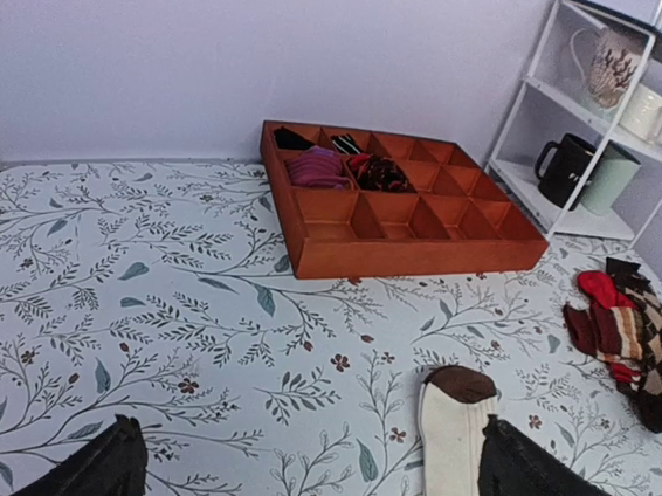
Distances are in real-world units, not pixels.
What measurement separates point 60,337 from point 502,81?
0.72m

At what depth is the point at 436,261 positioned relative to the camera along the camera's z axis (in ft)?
1.43

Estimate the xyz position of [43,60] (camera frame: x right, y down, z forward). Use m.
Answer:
(-0.368, -0.244, 0.382)

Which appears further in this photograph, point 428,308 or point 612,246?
point 612,246

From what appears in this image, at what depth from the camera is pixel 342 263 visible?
396 mm

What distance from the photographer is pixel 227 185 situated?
19.45 inches

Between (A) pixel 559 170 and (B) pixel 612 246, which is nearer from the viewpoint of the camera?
(A) pixel 559 170

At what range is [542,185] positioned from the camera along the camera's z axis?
636mm

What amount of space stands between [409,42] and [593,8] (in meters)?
0.30

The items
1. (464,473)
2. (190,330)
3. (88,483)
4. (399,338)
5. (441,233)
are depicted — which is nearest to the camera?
(88,483)

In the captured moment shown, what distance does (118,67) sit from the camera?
1.407 feet

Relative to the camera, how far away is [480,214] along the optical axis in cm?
49.9

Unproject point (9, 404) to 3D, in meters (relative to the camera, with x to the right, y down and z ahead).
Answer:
(-0.240, 0.119, 0.216)

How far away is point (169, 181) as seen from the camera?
0.47m

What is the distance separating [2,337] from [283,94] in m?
0.46

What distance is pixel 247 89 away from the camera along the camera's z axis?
51.1cm

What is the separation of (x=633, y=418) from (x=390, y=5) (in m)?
0.60

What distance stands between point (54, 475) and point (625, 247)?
2.920 ft

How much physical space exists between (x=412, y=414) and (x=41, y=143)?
1.912ft

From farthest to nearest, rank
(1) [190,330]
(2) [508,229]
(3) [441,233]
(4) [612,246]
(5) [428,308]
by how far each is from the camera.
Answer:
(4) [612,246], (2) [508,229], (3) [441,233], (5) [428,308], (1) [190,330]

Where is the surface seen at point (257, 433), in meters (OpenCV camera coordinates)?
(-0.052, 0.135, 0.266)

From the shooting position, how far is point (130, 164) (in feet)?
1.59

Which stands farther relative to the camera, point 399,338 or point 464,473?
point 399,338
